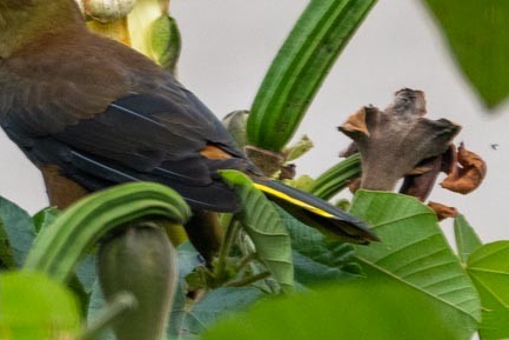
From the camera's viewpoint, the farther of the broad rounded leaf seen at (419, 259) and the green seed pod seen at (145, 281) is the broad rounded leaf.
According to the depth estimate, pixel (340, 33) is 1.66 meters from the camera.
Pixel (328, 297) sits 0.96 meters from the camera.
